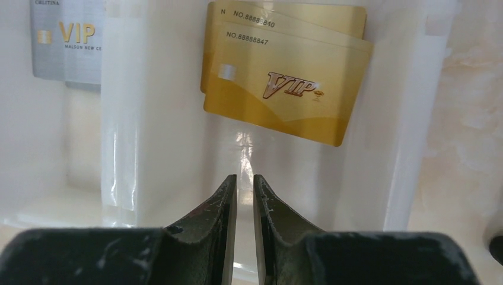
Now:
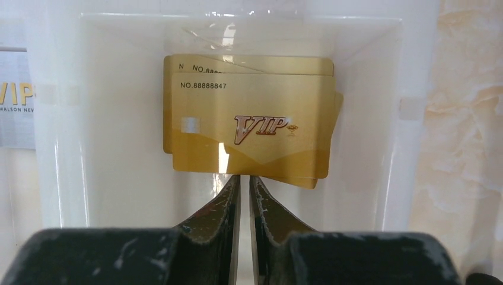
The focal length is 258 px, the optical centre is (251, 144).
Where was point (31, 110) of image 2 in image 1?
[90, 48]
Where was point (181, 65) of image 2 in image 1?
[223, 10]
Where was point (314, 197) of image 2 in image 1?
[337, 147]
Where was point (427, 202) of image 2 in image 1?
[453, 159]
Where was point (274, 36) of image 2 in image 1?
out of view
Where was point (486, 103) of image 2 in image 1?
out of view
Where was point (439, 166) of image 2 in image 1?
[469, 123]
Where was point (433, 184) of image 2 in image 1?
[462, 141]
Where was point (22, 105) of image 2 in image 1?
[84, 43]
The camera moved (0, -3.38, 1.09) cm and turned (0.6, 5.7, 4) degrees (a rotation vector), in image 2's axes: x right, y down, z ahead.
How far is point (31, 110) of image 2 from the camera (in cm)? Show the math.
Same point in image 1: (90, 48)
Lens distortion: small
Corrected for the turn = (90, 48) rotated by (-0.6, -5.7, -4) degrees = (46, 57)
Parallax in y = 57 - 110 = -53 px
Pixels from centre = 57 - 144 = -87 px
Depth = (focal length * move down - pixels from centre * move ahead) / parallax = (258 * (-3.38) - (-87) * 1.09) / (-53) = (-872.04 - (-94.83)) / (-53) = -777.21 / (-53) = 14.7 cm
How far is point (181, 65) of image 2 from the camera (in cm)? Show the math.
Same point in image 1: (223, 10)
Lens distortion: small
Corrected for the turn = (223, 10) rotated by (-0.6, -5.7, -4) degrees = (188, 14)
Parallax in y = 14 - 65 = -51 px
Pixels from centre = 14 - 144 = -130 px
Depth = (focal length * move down - pixels from centre * move ahead) / parallax = (258 * (-3.38) - (-130) * 1.09) / (-51) = (-872.04 - (-141.7)) / (-51) = -730.34 / (-51) = 14.3 cm
